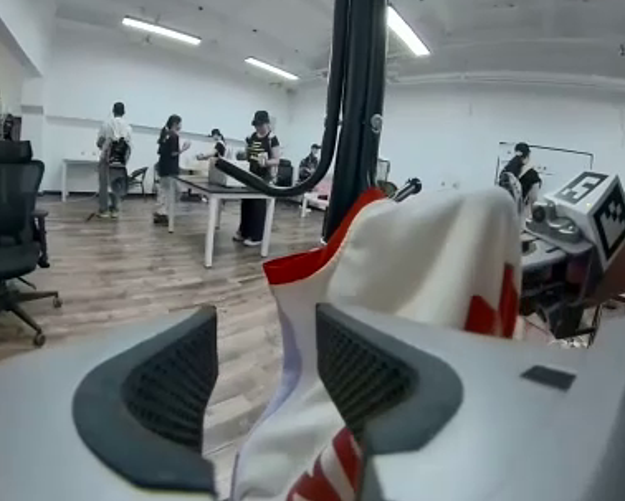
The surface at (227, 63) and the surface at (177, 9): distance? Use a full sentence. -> The direct distance between the surface at (227, 63) and the surface at (177, 9) works out to 1.82 m.
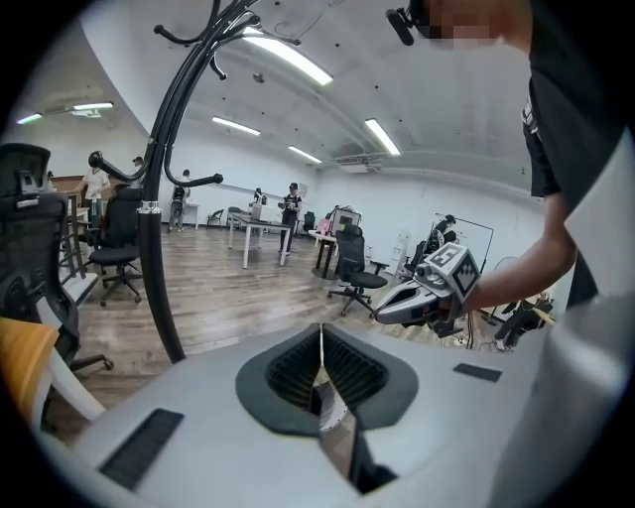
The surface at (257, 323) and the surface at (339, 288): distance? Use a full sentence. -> The direct distance between the surface at (257, 323) and the surface at (339, 288) works out to 1.46 m.
